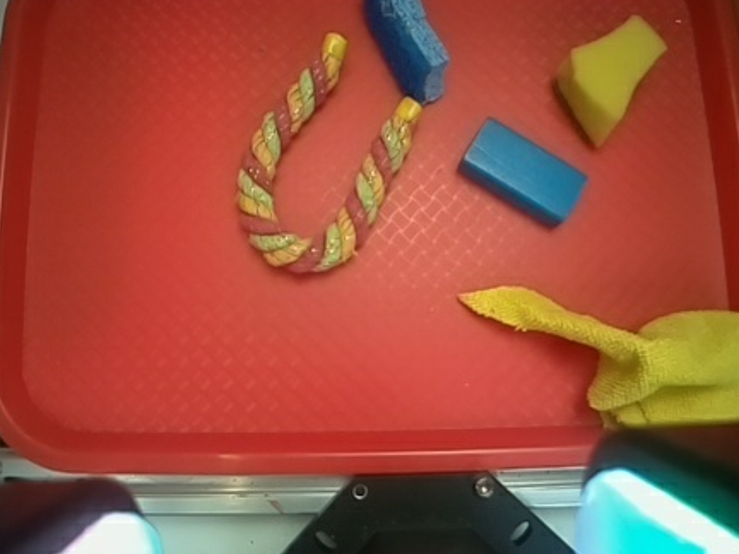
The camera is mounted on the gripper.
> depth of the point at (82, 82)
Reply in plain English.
The camera is 31.6 centimeters from the point at (82, 82).
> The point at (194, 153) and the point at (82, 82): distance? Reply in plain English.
Just about 7.9 centimeters.
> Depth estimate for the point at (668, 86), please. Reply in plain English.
Around 31.1 centimeters.
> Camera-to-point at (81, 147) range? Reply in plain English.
Looks like 31.1 centimeters.
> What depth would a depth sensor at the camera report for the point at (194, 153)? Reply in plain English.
Around 30.9 centimeters.
